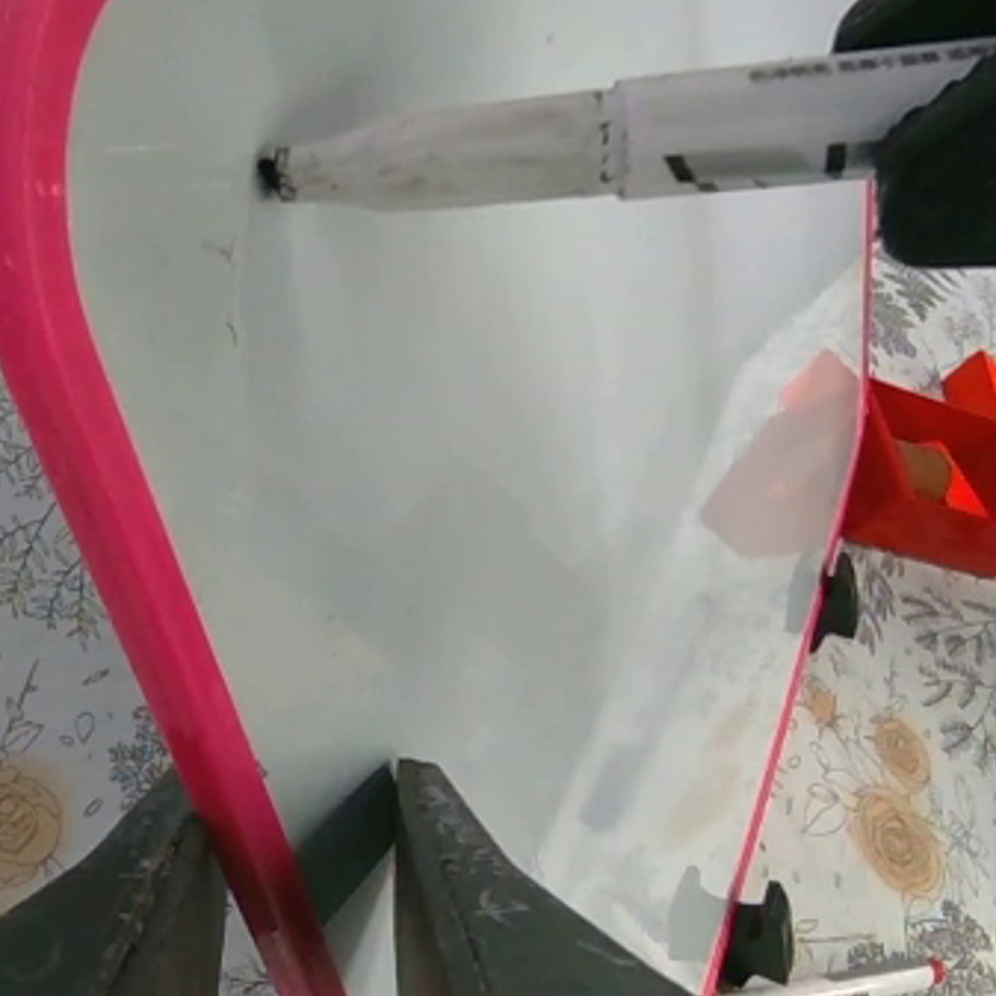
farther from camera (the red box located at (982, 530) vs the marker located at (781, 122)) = red box
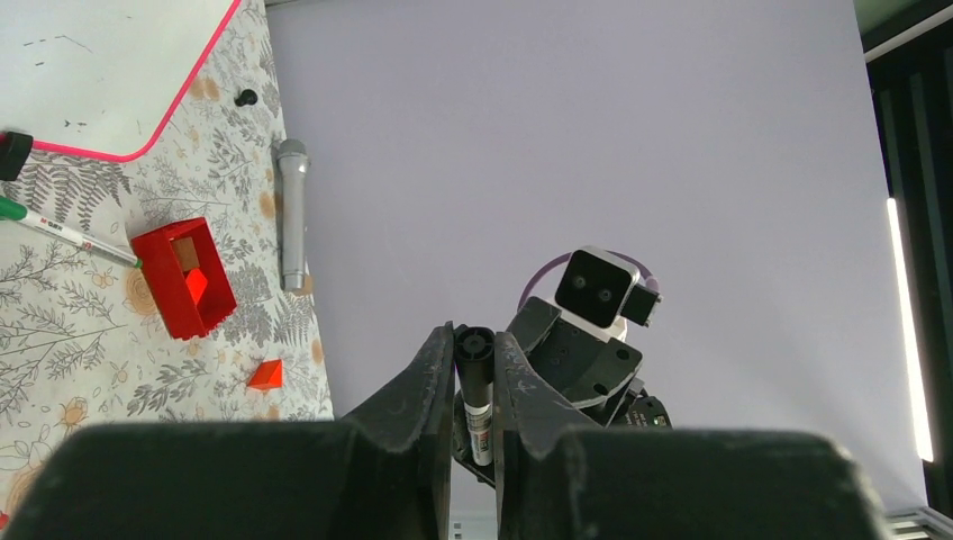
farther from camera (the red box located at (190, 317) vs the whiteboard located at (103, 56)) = red box
